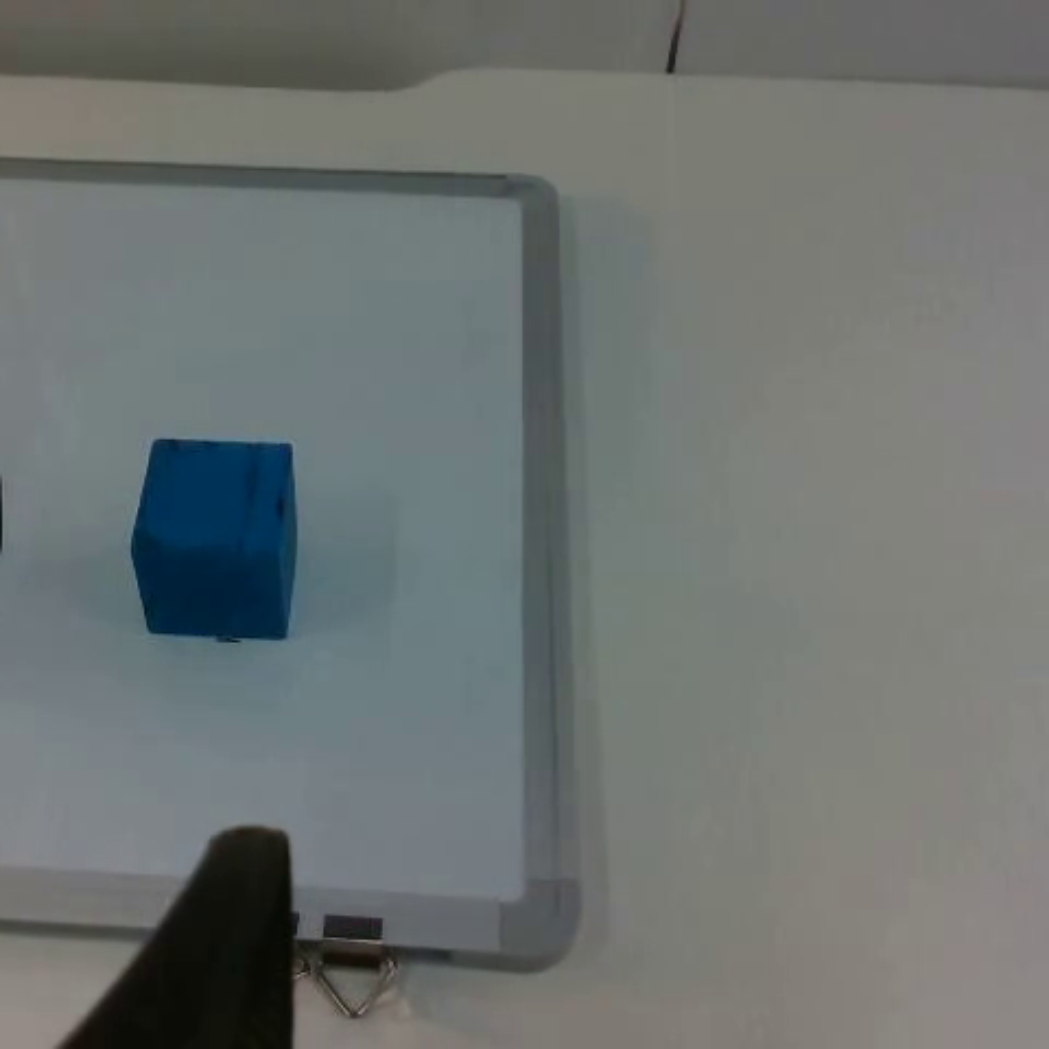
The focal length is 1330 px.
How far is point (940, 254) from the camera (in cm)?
61.6
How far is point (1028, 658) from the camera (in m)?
0.471
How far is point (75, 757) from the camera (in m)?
0.446
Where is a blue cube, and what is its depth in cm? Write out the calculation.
Pixel: (215, 519)
Endpoints: (210, 637), (218, 442)
Size in the image = sqrt((218 - 210)^2 + (637 - 442)^2) = 195 px
True size: about 6.9 cm
Depth = focal length * true size / size in the image = 1330 * 6.9 / 195 = 47.1 cm
